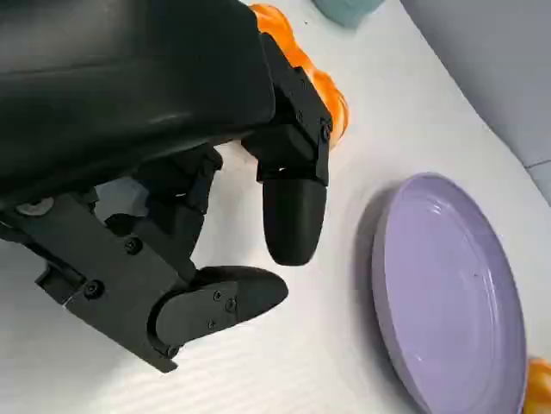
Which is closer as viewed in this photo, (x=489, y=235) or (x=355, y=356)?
(x=355, y=356)

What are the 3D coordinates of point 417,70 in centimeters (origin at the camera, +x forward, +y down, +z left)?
(37.2, -15.3, -15.2)

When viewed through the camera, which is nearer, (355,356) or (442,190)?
(355,356)

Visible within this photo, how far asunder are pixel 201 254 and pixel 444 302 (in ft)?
0.71

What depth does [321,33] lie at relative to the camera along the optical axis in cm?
28.6

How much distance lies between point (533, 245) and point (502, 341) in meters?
0.20

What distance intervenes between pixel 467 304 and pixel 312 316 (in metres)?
0.18

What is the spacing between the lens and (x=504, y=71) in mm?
481

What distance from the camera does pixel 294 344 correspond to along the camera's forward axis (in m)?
0.19

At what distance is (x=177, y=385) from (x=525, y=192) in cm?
51.7

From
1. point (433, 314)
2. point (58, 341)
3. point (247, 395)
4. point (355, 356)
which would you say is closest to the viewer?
point (58, 341)

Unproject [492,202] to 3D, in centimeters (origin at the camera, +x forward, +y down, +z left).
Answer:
(39.7, -0.7, -25.0)

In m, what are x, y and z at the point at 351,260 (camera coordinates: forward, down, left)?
(0.234, 0.036, -0.049)

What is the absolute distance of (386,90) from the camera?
0.32 metres

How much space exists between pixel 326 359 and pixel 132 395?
10.8cm

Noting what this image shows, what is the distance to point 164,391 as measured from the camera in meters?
0.15

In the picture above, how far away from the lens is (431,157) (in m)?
0.34

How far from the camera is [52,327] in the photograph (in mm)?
131

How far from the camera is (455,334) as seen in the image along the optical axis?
0.28 meters

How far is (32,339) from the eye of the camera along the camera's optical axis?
0.414 feet

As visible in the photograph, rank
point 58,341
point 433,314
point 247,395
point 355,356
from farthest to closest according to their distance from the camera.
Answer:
point 433,314, point 355,356, point 247,395, point 58,341

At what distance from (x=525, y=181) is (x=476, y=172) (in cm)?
15.6

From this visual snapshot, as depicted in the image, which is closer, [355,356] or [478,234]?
[355,356]
